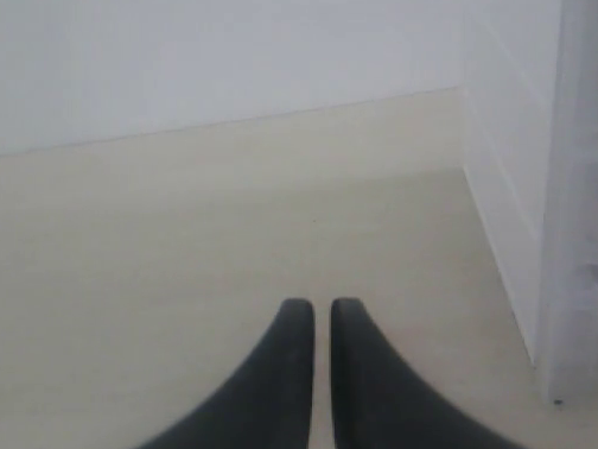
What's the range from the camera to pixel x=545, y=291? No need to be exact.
285 millimeters

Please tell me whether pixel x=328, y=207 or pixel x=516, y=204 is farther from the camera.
Pixel x=328, y=207

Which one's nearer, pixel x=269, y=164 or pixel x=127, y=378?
Pixel x=127, y=378

